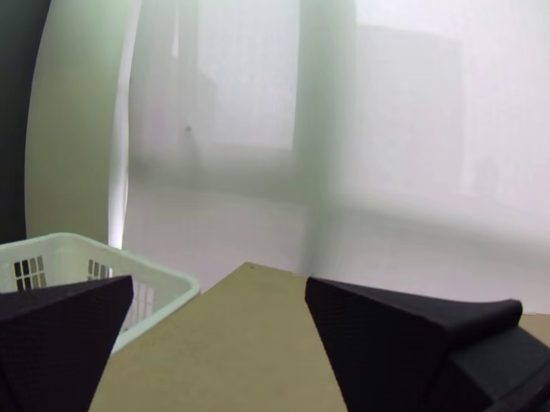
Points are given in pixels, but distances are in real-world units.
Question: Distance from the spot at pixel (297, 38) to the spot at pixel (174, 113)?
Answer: Approximately 35 cm

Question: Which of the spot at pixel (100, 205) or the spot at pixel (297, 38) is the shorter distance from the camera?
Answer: The spot at pixel (297, 38)

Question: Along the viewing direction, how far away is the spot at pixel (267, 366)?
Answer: Approximately 29 cm

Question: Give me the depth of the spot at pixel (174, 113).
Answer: Approximately 66 cm

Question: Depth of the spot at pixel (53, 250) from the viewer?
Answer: Approximately 53 cm

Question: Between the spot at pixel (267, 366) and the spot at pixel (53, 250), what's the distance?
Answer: Approximately 56 cm

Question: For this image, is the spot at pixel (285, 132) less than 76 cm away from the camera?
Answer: Yes

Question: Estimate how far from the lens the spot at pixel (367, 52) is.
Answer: Approximately 55 cm

